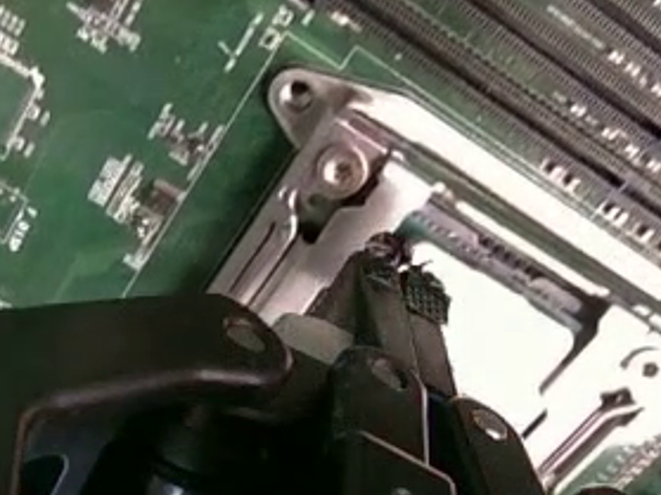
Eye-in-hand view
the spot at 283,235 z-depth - 16.5 centimetres.
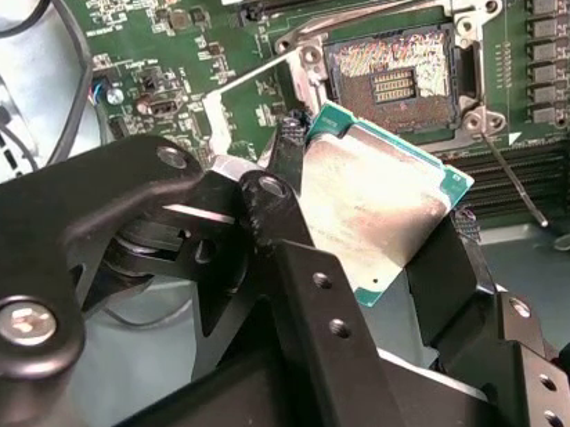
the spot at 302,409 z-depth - 6.9 centimetres.
